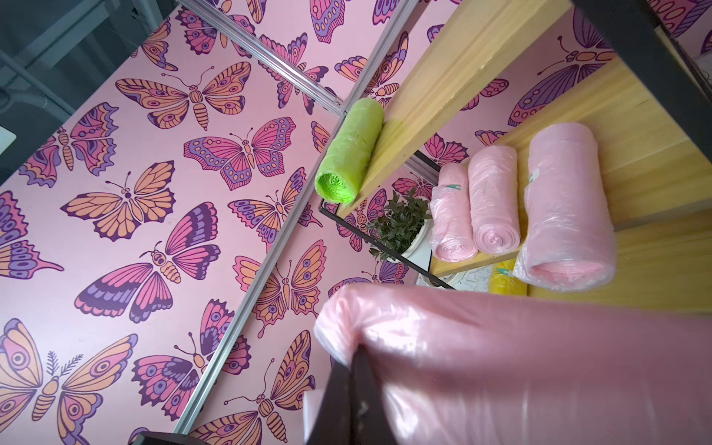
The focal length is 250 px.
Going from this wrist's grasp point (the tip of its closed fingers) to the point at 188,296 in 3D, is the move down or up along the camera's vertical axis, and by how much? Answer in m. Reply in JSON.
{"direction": "down", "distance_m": 0.121}

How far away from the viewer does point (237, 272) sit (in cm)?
62.9

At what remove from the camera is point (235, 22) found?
0.711 metres

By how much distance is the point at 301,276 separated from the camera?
2.223 feet

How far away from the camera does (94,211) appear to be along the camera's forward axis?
558mm

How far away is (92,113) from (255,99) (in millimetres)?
370

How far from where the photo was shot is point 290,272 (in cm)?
67.0

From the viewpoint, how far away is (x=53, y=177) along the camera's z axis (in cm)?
54.5

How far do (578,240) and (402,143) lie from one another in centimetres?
15.0

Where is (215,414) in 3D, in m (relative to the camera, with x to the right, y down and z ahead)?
(-0.301, 0.412, 0.562)

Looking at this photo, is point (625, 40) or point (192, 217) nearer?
point (625, 40)

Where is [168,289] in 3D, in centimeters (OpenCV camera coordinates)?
(-41.8, 15.4, 57.6)

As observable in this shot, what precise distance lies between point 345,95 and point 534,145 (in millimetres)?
612

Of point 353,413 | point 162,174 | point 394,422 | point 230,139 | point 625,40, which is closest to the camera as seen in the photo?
point 353,413

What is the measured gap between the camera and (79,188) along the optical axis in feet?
1.826

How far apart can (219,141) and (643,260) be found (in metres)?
0.832

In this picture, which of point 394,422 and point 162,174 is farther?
point 162,174

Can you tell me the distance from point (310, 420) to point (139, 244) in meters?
0.668

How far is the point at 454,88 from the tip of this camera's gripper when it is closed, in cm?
17.5

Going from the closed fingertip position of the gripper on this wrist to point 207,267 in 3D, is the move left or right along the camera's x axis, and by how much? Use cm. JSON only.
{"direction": "left", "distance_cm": 34.7}

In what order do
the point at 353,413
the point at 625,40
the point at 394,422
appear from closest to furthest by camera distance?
1. the point at 353,413
2. the point at 394,422
3. the point at 625,40

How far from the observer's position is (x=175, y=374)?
1.808ft

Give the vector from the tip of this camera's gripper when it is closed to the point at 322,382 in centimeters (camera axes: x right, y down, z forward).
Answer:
(-7.0, 34.7, 55.4)

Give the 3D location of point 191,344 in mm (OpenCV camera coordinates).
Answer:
(-361, 268, 571)

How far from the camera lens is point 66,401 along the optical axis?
48.8 centimetres

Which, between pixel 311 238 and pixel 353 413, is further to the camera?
pixel 311 238

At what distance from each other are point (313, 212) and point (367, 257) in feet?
0.672
